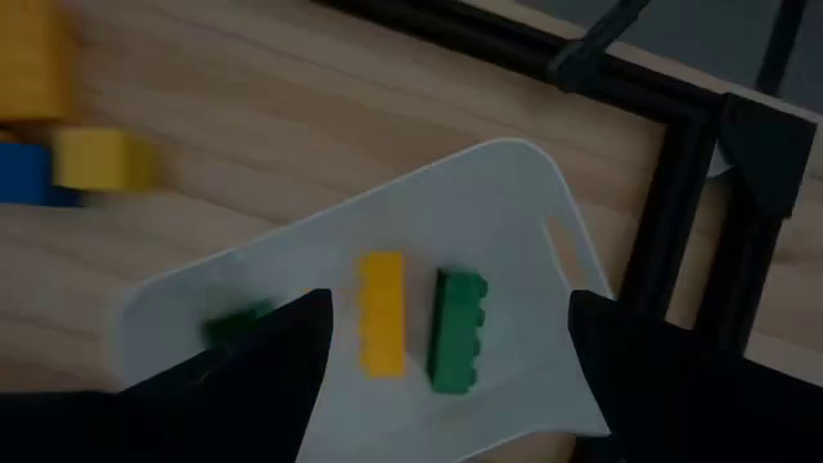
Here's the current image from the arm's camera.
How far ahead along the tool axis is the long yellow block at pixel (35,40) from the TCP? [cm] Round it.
~14 centimeters
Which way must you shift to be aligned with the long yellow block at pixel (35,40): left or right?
Left
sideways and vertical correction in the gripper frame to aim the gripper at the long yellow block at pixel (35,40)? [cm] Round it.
Left 21 centimeters and up 7 centimeters
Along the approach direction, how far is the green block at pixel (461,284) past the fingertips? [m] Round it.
~0.10 meters
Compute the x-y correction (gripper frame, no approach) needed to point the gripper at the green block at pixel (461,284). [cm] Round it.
Right 1 centimeter and down 5 centimeters
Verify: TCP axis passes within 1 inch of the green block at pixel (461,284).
No
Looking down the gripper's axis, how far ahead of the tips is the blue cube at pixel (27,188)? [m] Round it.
~0.11 meters
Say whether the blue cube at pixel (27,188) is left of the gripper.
Yes
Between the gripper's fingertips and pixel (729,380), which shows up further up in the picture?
The gripper's fingertips
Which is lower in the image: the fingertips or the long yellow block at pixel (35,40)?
The fingertips
